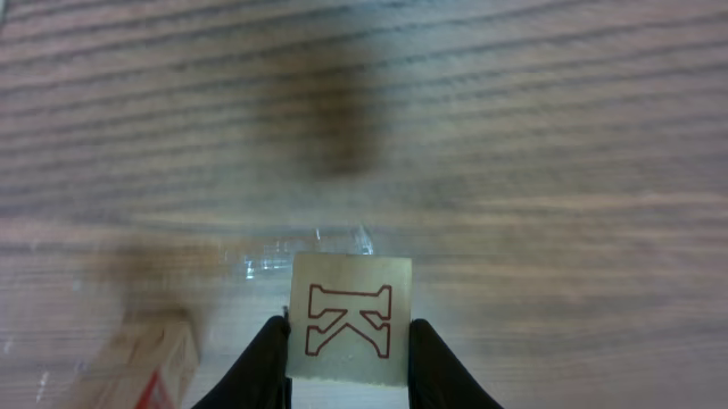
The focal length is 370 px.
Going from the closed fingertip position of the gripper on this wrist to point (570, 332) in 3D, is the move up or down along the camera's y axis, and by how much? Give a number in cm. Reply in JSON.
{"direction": "down", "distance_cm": 3.1}

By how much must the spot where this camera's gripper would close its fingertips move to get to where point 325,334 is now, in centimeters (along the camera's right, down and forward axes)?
(-0.9, 0.0, 0.2)

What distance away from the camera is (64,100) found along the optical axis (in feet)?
0.430

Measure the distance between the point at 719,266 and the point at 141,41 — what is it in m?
0.268

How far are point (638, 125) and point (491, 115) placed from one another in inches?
2.43

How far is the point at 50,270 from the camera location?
156 millimetres

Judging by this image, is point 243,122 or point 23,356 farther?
point 23,356

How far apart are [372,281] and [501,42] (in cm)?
9.8

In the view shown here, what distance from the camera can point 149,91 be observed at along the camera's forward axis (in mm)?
132

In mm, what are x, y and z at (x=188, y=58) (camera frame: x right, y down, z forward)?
(-60, -51, 129)

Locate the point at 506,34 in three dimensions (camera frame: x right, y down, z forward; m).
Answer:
(0.053, -0.061, 0.132)

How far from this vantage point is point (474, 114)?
0.142 m

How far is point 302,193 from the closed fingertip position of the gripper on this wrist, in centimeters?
7.1

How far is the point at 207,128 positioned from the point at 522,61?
120 millimetres

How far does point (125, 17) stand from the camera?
0.403 ft

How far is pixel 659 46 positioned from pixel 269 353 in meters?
0.170

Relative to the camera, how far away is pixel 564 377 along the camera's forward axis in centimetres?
19.9

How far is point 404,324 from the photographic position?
0.318 feet

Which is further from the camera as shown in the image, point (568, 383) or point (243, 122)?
point (568, 383)

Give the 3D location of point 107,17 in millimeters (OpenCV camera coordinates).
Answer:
(-85, -62, 123)

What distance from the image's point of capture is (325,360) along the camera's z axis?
3.76 inches

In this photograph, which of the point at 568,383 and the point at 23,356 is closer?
the point at 23,356

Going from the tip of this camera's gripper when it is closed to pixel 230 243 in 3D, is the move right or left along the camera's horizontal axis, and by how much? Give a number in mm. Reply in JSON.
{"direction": "left", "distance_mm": 55}

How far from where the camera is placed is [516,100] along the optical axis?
0.142 metres

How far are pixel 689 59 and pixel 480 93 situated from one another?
8.1 centimetres

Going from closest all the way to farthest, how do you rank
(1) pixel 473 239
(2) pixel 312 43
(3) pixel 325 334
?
(3) pixel 325 334 → (2) pixel 312 43 → (1) pixel 473 239

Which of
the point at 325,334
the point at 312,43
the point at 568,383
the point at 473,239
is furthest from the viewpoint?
the point at 568,383
